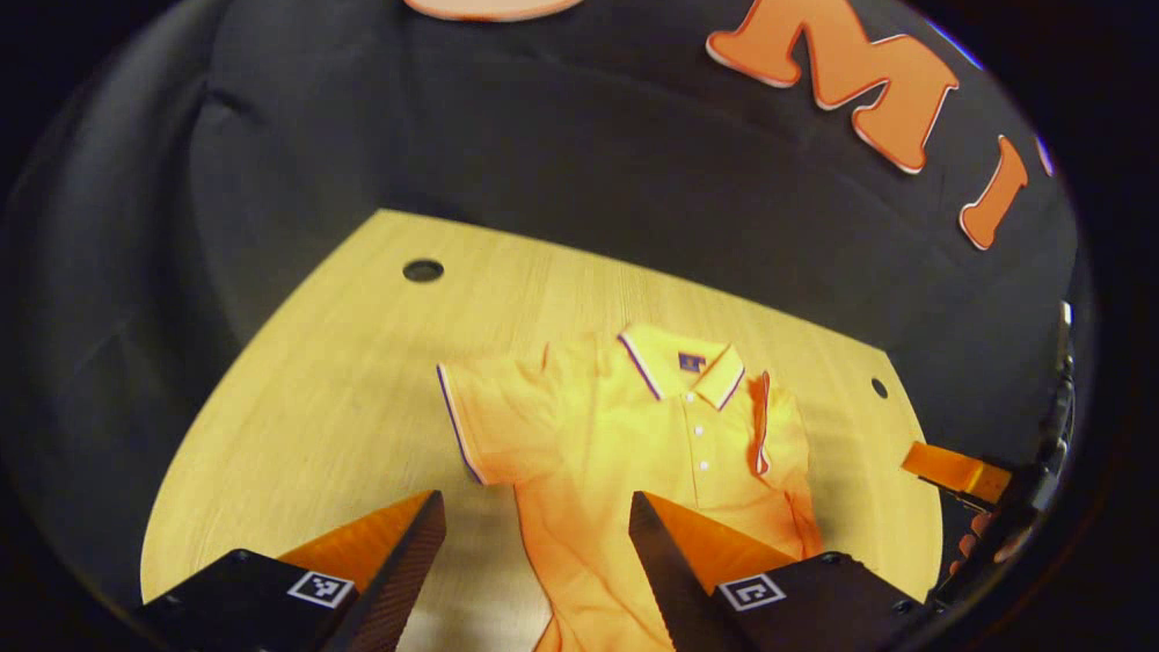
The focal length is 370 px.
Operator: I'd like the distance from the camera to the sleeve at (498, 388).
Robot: About 37 cm.
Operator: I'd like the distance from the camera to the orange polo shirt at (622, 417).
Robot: About 36 cm.
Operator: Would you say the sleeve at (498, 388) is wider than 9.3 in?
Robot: No.
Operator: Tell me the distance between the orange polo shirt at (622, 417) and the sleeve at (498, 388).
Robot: About 13 cm.
